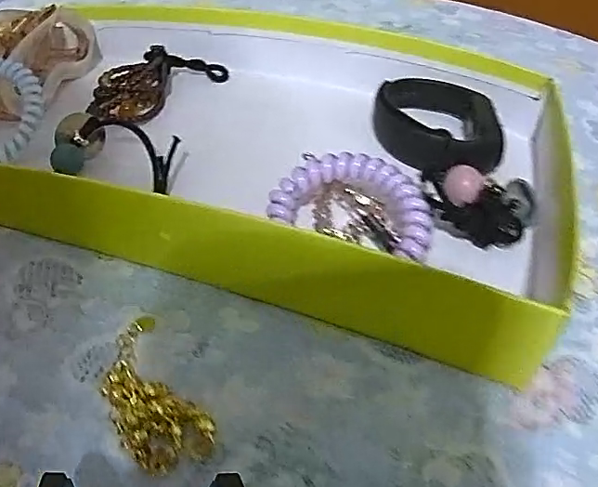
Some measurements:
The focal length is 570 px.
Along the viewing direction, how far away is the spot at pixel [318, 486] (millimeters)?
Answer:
roughly 128 millimeters
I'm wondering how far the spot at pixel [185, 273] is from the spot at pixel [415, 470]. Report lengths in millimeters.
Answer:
roughly 90 millimeters
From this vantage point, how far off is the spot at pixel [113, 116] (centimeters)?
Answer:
roughly 24.1 centimeters
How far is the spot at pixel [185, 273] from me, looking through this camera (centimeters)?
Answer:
roughly 17.4 centimeters
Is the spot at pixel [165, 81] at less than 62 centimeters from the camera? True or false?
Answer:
true
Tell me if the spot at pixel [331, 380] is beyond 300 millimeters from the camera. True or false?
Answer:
false
